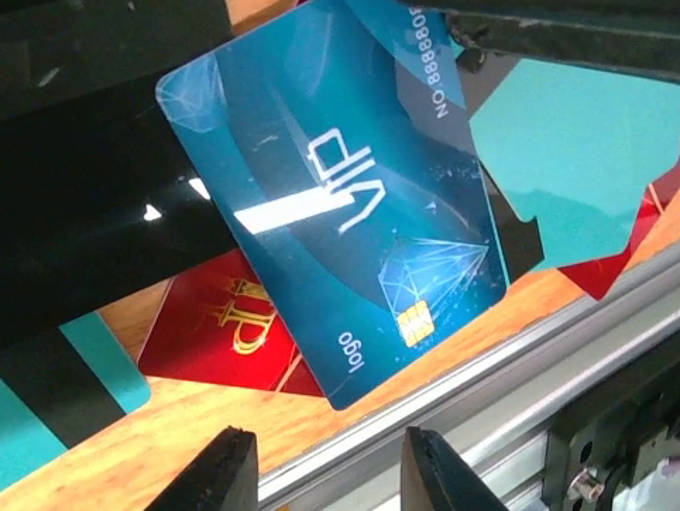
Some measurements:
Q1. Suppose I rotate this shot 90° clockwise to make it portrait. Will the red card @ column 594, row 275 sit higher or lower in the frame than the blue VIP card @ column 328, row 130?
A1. lower

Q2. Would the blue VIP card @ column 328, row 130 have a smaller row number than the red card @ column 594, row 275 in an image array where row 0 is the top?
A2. yes

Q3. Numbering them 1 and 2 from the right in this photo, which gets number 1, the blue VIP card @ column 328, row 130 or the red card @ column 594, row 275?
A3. the red card

